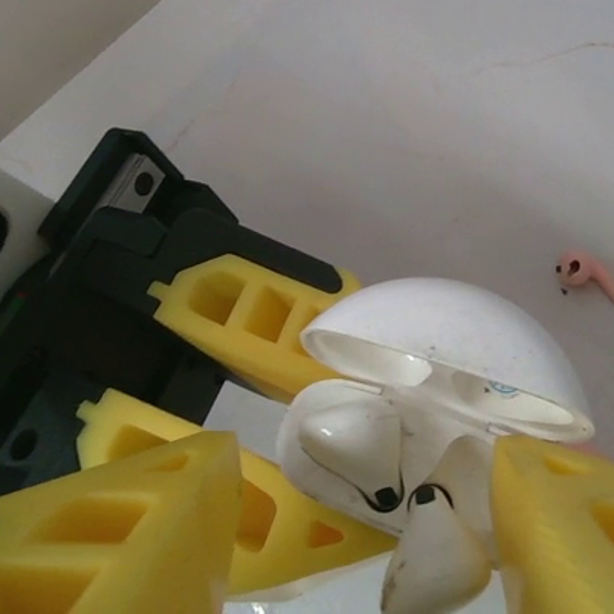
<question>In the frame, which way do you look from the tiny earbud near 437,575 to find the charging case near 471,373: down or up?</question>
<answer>up</answer>
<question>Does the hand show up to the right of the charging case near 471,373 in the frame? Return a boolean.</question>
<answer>false</answer>
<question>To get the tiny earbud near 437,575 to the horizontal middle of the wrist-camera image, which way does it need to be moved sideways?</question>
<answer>left</answer>
